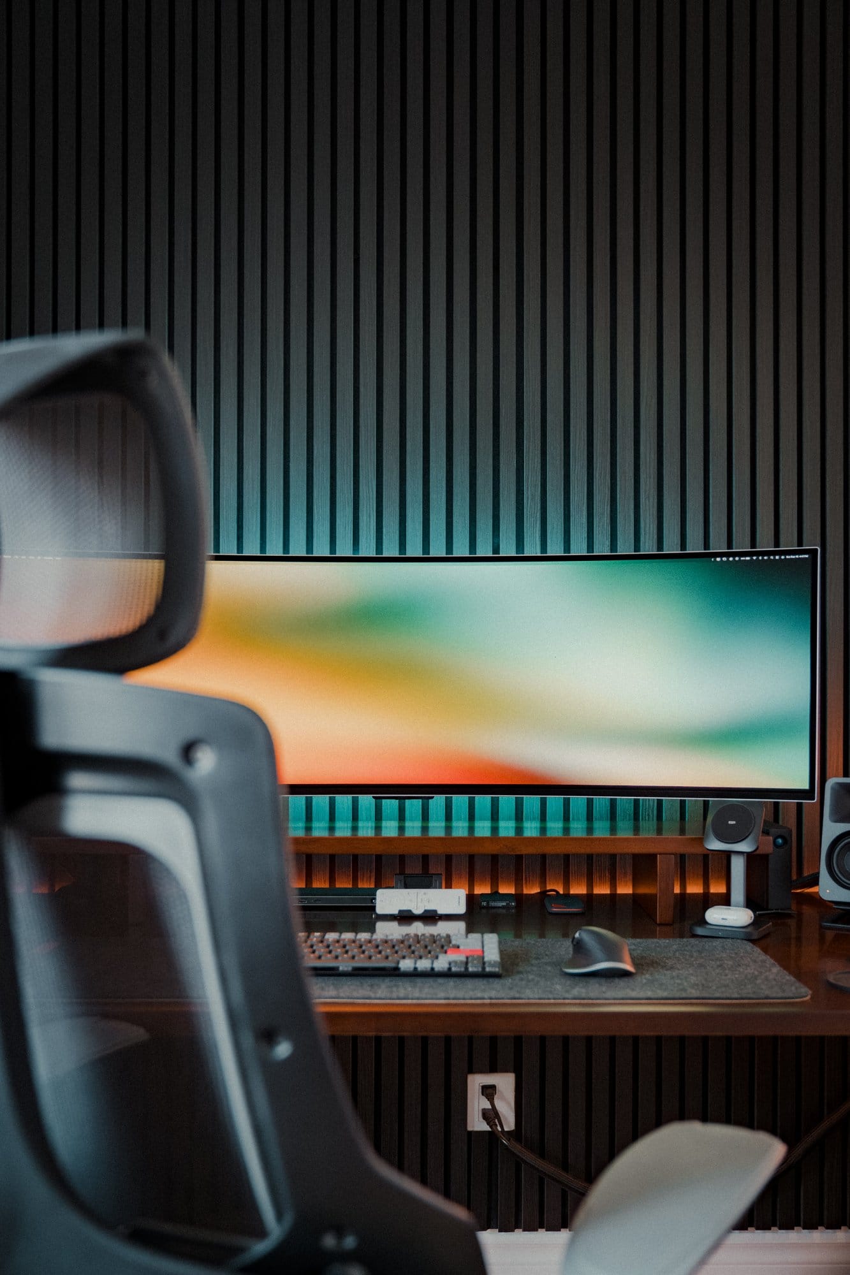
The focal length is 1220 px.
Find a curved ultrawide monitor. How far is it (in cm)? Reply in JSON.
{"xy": [522, 670], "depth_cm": 192.2}
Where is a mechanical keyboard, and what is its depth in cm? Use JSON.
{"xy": [401, 954], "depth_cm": 162.1}
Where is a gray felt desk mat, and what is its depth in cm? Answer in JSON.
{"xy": [549, 980], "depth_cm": 157.5}
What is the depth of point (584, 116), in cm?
215.5
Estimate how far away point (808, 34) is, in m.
2.17
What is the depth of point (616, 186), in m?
2.16
